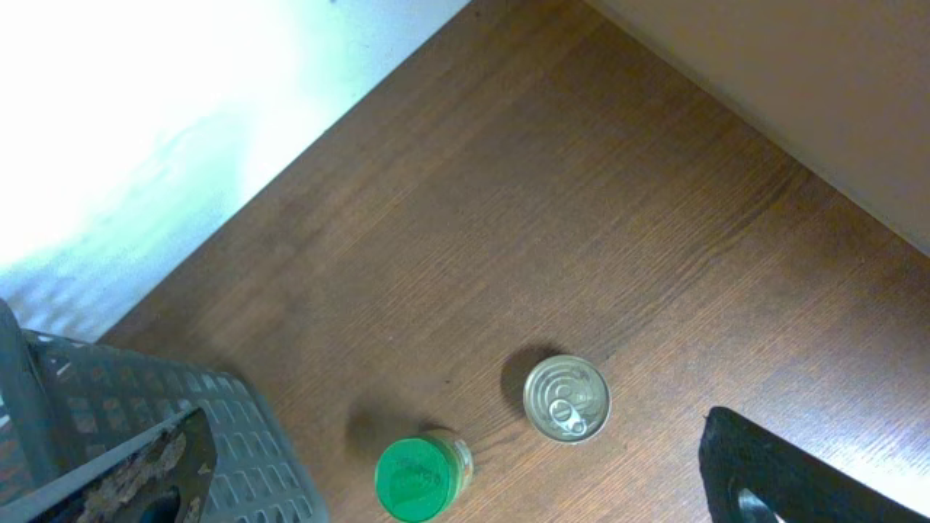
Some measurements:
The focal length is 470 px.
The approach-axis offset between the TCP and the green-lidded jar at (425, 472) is 7.9 inches.
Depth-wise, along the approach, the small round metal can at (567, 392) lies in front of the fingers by 10.2 inches.
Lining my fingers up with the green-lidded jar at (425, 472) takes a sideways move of 1.2 inches to the left.
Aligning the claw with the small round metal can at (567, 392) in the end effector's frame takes 3.7 inches to the right and 8.3 inches down.
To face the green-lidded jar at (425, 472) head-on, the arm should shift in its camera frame down.
